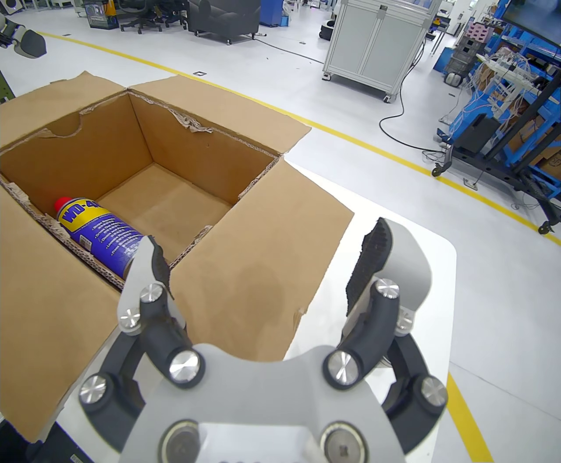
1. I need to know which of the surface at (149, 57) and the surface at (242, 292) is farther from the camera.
The surface at (149, 57).
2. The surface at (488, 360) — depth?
The surface at (488, 360) sits about 0.85 meters away.
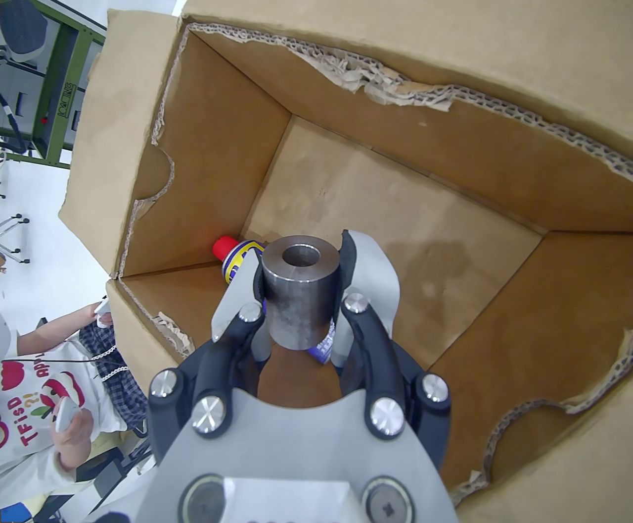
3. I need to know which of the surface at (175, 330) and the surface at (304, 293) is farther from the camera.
The surface at (175, 330).
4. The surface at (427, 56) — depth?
The surface at (427, 56) sits about 0.09 meters away.
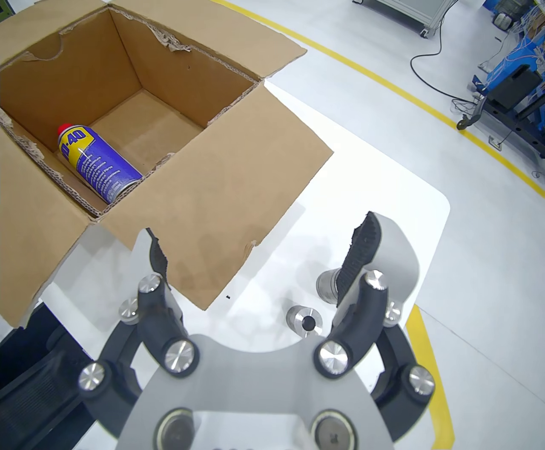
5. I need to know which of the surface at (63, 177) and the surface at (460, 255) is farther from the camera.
The surface at (460, 255).
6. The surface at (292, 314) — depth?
The surface at (292, 314) sits about 0.28 meters away.
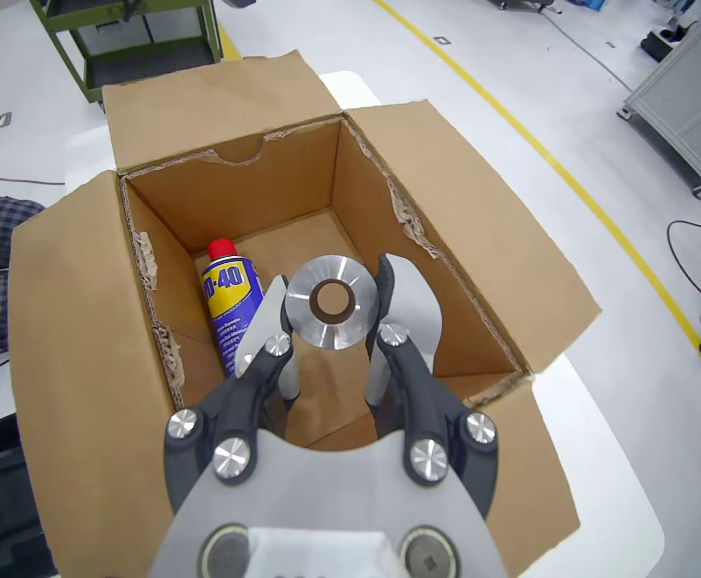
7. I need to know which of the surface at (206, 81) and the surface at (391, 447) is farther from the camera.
The surface at (206, 81).
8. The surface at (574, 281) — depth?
The surface at (574, 281) sits about 0.23 meters away.
